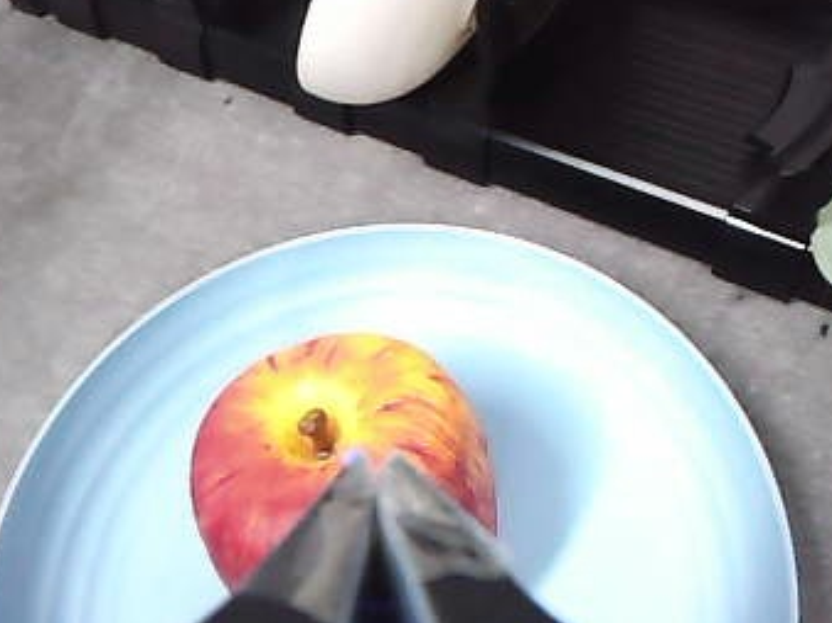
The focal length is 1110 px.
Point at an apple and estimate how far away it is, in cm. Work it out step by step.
Pixel: (333, 397)
Opposite edges: (193, 481), (474, 418)
Size in the image = sqrt((474 - 193)**2 + (481 - 418)**2) = 288 px
Real size ~ 6.6 cm
Depth = focal length * real size / size in the image = 1110 * 6.6 / 288 = 25.4 cm
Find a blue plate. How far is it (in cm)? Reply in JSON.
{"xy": [643, 525], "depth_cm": 28.6}
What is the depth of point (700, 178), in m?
0.344
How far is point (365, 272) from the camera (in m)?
0.330
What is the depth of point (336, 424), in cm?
24.8
